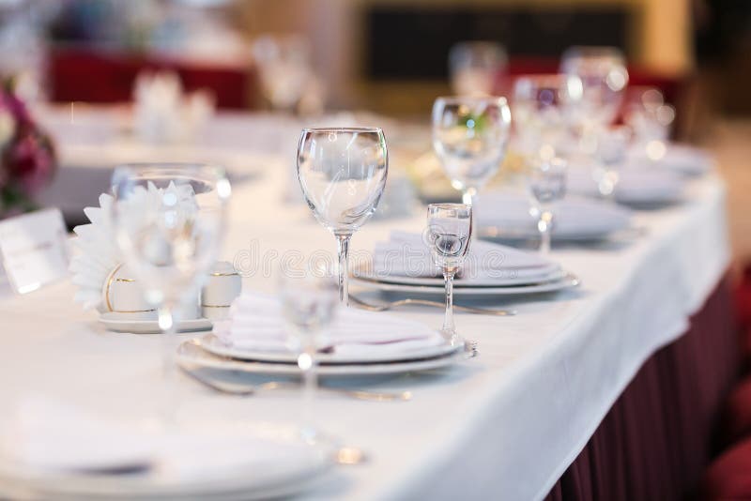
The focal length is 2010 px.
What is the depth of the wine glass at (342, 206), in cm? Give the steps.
Opposite edges: (344, 127), (344, 304)
True size: about 16.0 cm
Size in pixels = 304 - 127 = 177 px
Depth = focal length * true size / size in pixels = 2010 * 16.0 / 177 = 181.7 cm
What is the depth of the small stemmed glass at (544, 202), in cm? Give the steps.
Opposite edges: (547, 158), (543, 254)
True size: about 10.5 cm
Size in pixels = sqrt((547 - 543)^2 + (254 - 158)^2) = 96 px
Depth = focal length * true size / size in pixels = 2010 * 10.5 / 96 = 219.8 cm
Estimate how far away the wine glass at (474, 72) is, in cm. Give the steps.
Opposite edges: (448, 65), (507, 65)
True size: about 14.4 cm
Size in pixels = 507 - 448 = 59 px
Depth = focal length * true size / size in pixels = 2010 * 14.4 / 59 = 490.6 cm
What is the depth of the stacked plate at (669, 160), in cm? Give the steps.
Opposite edges: (634, 146), (709, 167)
True size: about 13.6 cm
Size in pixels = sqrt((709 - 634)^2 + (167 - 146)^2) = 78 px
Depth = focal length * true size / size in pixels = 2010 * 13.6 / 78 = 350.5 cm
